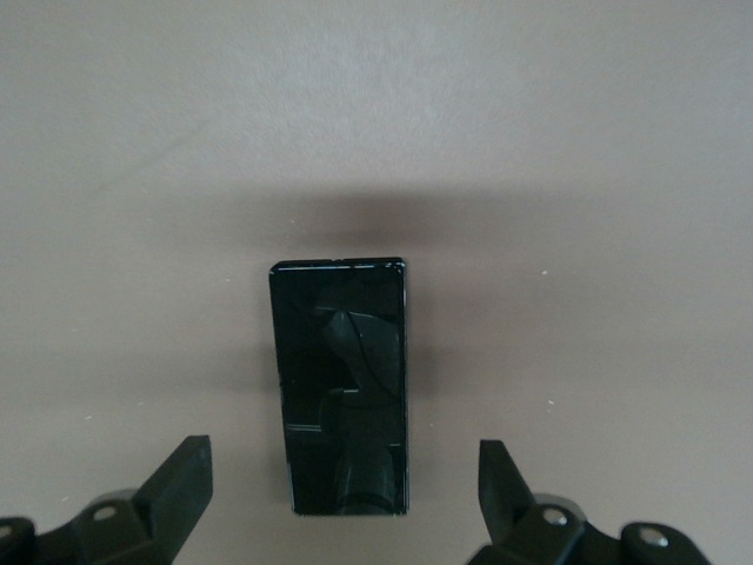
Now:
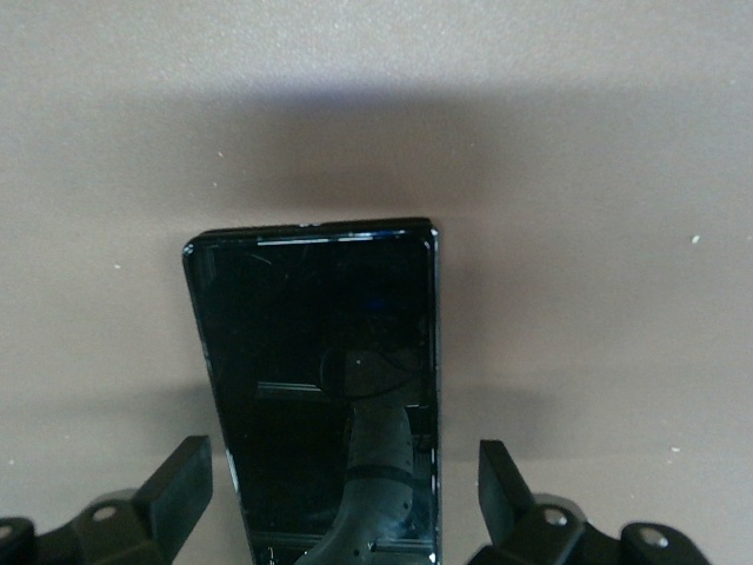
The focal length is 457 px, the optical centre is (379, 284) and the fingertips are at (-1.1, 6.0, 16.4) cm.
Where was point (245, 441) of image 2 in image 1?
[292, 385]
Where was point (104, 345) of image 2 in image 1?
[210, 325]
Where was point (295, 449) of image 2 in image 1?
[322, 390]
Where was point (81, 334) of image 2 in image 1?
[198, 319]
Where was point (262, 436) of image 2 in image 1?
[304, 380]
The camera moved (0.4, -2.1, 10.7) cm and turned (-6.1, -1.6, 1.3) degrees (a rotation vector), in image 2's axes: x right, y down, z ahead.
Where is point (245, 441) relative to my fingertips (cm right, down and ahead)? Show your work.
Same point in image 1: (292, 385)
Lens distortion: small
With the camera's turn undone = (292, 385) rotated by (6.1, 1.6, -1.3) degrees = (308, 336)
Shift in y = 336 − 441 = -105 px
Pixels from centre = 336 − 284 = 52 px
Depth = (focal length × move down − pixels from centre × move ahead) / shift = (457 × (-2.1) − 52 × 10.7) / (-105) = (-959.7 − 556.4) / (-105) = -1516.1 / (-105) = 14.4 cm
Right of the camera = (x − centre x) × depth / focal length = (245 − 379) × 14.4 / 457 = -4.2 cm
Down from the camera = (y − centre y) × depth / focal length = (441 − 284) × 14.4 / 457 = 4.9 cm
Offset = (right, down, depth) − fingertips = (-4.2, 4.9, 14.4) − (-1.1, 6.0, 16.4) = (-3.1, -1.1, -2.0) cm
Between the fingers? maybe
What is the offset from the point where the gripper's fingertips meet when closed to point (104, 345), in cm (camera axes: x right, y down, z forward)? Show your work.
Same point in image 1: (210, 325)
Lens distortion: small
With the camera's turn undone = (210, 325) rotated by (6.1, 1.6, -1.3) degrees = (225, 280)
Shift in x = 225 − 104 = 121 px
Pixels from centre = 225 − 379 = -154 px
Depth = (focal length × move right − pixels from centre × move ahead) / shift = (457 × 0.4 − (-154) × 10.7) / 121 = (182.8 − (-1647.8)) / 121 = 1830.6 / 121 = 15.1 cm
Right of the camera = (x − centre x) × depth / focal length = (104 − 379) × 15.1 / 457 = -9.1 cm
Down from the camera = (y − centre y) × depth / focal length = (345 − 284) × 15.1 / 457 = 2.0 cm
Offset = (right, down, depth) − fingertips = (-9.1, 2.0, 15.1) − (-1.1, 6.0, 16.4) = (-8.0, -4.0, -1.3) cm
Between the fingers? no
